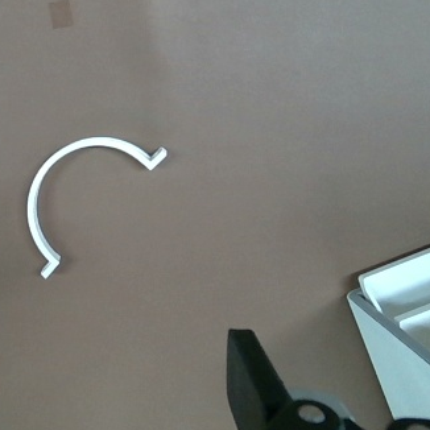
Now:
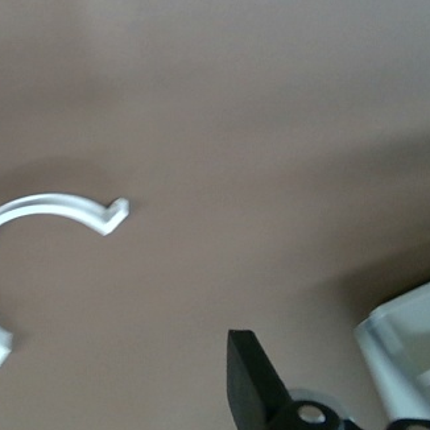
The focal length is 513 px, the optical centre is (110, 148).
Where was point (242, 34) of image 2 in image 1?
[262, 32]
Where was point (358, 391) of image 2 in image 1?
[350, 356]
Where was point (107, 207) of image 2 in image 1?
[151, 155]
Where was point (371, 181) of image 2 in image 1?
[360, 159]
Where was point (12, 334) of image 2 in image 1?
[61, 257]
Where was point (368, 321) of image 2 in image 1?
[359, 283]
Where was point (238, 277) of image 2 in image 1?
[250, 229]
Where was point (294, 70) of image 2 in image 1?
[300, 63]
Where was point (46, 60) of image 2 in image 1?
[120, 35]
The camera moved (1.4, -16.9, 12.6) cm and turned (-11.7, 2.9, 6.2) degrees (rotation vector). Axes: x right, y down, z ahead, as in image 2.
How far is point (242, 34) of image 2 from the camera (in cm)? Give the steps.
Match in image 1: (262, 32)
Lens distortion: small
Corrected for the turn = (262, 32) rotated by (11.7, -2.9, -6.2) degrees = (224, -98)
Disparity in y = -98 - 34 = -132 px
Pixels from centre = -98 - 148 = -246 px
Depth = (focal length × move down - pixels from centre × move ahead) / disparity = (513 × (-16.9) - (-246) × 12.6) / (-132) = (-8669.7 - (-3099.6)) / (-132) = -5570.1 / (-132) = 42.2 cm
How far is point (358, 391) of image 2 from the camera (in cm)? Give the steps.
Match in image 1: (350, 356)
Lens distortion: small
Corrected for the turn = (350, 356) rotated by (11.7, -2.9, -6.2) degrees = (321, 216)
Disparity in y = 216 - 391 = -175 px
Pixels from centre = 216 - 148 = 68 px
Depth = (focal length × move down - pixels from centre × move ahead) / disparity = (513 × (-16.9) - 68 × 12.6) / (-175) = (-8669.7 - 856.8) / (-175) = -9526.5 / (-175) = 54.4 cm
